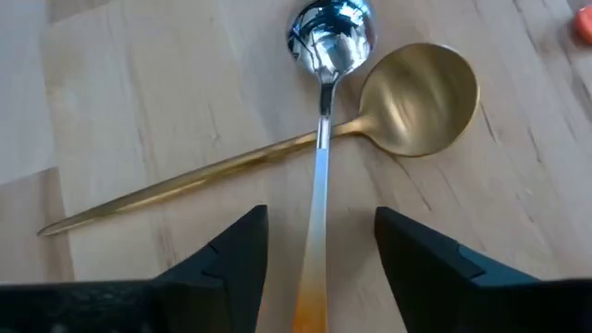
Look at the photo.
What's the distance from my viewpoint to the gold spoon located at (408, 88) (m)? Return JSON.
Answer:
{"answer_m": 0.101}
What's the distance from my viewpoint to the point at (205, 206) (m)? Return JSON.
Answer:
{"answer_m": 0.116}
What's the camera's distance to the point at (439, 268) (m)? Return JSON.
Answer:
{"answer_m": 0.067}
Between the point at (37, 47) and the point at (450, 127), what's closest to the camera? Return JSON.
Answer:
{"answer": "point at (450, 127)"}
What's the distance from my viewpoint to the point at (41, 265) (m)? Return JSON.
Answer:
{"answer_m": 0.121}
